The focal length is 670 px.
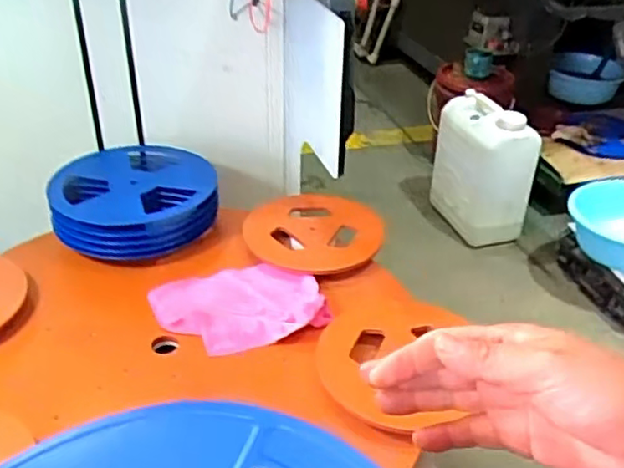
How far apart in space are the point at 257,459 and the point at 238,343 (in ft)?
2.42

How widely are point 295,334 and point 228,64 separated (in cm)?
67.2

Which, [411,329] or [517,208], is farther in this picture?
[517,208]

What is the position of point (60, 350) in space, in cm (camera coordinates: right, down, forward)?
(-39.5, 18.4, 104.6)

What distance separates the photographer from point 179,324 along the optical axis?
109.5cm

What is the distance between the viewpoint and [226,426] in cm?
36.0

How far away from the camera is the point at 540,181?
2121mm

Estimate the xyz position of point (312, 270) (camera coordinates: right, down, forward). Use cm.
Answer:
(0.1, 6.5, 119.5)

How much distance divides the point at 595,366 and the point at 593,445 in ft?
0.13

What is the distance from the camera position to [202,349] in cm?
105.4

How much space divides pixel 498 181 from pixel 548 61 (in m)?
0.62

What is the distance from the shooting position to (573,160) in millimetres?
2084

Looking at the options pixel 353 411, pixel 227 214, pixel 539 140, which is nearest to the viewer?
pixel 353 411

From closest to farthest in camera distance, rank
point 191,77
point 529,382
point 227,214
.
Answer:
point 529,382 < point 227,214 < point 191,77

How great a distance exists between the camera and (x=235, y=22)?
52.90 inches

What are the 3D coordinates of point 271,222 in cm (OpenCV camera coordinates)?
(-7.9, -2.2, 129.9)

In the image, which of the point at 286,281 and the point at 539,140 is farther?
the point at 539,140

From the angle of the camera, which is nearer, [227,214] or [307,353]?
[307,353]

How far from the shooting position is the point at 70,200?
1.25 meters

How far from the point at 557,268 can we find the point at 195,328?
4.326 ft

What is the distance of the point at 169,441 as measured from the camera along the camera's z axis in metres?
0.37

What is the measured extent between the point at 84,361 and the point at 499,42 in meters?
1.95

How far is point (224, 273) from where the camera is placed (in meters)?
1.20
